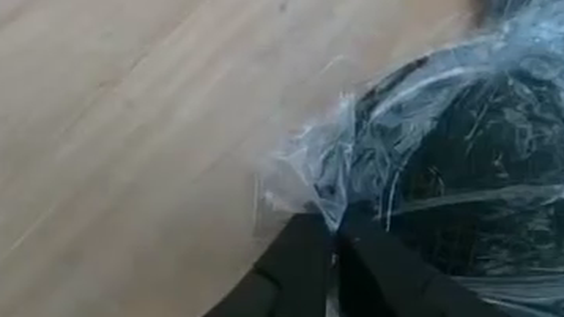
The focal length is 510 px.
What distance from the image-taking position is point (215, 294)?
10.6 cm

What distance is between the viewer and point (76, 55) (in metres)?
0.095

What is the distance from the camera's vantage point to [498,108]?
124mm

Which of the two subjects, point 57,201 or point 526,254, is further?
point 526,254

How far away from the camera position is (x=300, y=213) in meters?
0.101

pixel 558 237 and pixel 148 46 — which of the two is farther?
pixel 558 237

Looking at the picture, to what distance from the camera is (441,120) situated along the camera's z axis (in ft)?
0.393

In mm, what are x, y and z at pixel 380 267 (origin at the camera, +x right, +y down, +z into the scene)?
(15, 16, 77)

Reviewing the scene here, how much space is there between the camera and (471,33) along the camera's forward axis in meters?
0.130

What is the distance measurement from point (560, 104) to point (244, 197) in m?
0.085

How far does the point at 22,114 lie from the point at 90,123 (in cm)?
1.2

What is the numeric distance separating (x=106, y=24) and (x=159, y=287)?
0.052m

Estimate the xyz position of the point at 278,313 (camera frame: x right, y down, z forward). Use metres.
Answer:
(0.000, 0.019, 0.063)

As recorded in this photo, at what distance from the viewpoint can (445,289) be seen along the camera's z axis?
0.070m

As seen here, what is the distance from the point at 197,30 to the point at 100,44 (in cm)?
2.0

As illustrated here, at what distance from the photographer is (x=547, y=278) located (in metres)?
0.128

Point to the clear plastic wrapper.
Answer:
(326,161)
